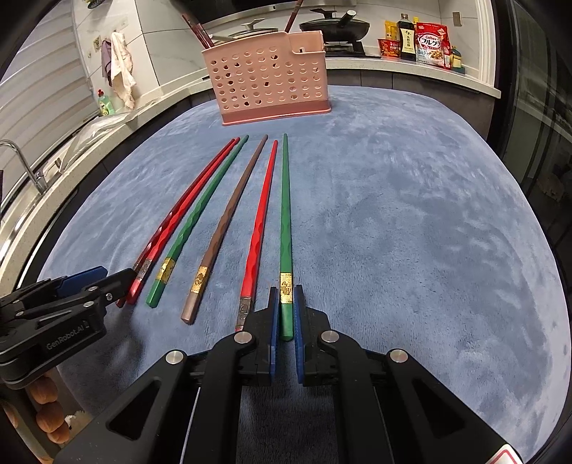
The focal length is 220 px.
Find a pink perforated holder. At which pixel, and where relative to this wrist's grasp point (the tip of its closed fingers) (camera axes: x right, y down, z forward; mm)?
(268, 79), offset (-30, -279, 139)

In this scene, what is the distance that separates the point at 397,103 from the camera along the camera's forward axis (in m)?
0.329

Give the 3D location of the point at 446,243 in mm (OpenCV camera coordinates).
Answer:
(114, 3, 130)

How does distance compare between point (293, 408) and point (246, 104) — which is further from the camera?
point (246, 104)

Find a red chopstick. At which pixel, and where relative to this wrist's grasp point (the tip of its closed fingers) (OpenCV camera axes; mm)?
(259, 221), offset (-22, -50, 36)

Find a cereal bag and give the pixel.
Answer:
(432, 43)

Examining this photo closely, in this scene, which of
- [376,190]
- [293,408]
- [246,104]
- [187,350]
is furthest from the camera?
[246,104]

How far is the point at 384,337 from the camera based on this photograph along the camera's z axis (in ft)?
0.335

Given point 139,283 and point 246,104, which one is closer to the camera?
point 139,283

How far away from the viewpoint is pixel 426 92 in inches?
22.83

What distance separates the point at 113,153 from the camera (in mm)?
440

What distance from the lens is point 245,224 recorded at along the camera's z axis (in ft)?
0.558

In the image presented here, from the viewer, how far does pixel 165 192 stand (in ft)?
0.732

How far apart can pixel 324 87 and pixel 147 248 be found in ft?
1.068

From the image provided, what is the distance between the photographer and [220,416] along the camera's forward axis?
0.039 m

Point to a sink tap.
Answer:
[21, 160]

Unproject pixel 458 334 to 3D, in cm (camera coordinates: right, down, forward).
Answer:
(9.9, 5.5, 9.1)

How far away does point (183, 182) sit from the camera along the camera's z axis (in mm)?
228

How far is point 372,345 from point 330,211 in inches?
4.00

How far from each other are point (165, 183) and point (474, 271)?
321mm

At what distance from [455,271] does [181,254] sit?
0.200 meters
